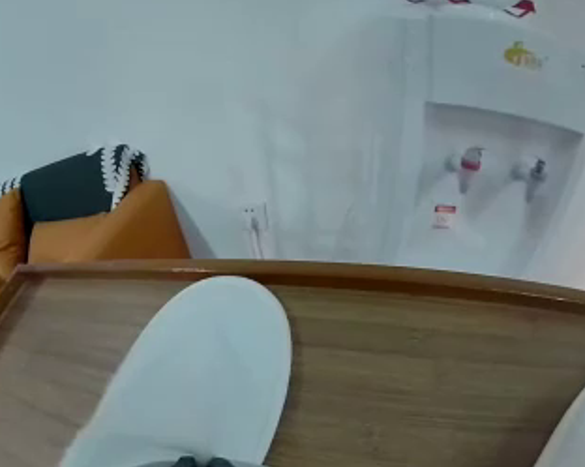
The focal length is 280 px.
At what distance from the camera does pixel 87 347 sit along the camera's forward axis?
0.538 feet

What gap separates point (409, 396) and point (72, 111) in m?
0.970

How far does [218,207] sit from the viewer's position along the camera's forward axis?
2.740 ft

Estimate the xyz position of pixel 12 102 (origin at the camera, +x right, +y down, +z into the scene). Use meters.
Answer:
(-0.811, -0.501, 0.630)

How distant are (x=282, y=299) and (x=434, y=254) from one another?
1.322 ft

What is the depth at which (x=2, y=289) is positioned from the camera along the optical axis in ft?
0.666

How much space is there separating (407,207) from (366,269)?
0.985 ft

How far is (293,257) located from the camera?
0.905m

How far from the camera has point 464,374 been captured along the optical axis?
150mm

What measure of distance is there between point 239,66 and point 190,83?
0.120m

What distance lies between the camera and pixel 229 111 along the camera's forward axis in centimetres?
67.6

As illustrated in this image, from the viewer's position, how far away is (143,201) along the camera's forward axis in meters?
0.699

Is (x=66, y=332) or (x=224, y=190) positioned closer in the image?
(x=66, y=332)

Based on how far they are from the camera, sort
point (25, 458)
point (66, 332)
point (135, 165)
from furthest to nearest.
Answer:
point (135, 165) > point (66, 332) > point (25, 458)

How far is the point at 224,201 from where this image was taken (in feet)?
2.692

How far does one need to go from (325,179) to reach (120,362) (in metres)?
0.666

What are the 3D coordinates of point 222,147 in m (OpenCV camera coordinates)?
(-0.168, -0.225, 0.729)

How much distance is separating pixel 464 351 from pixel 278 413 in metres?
0.119

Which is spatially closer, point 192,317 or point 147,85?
point 192,317

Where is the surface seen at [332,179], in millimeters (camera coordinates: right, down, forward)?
(100, -134, 749)

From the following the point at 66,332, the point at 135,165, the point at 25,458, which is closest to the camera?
the point at 25,458

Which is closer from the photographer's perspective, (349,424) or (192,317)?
(349,424)

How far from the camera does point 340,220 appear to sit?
2.659ft
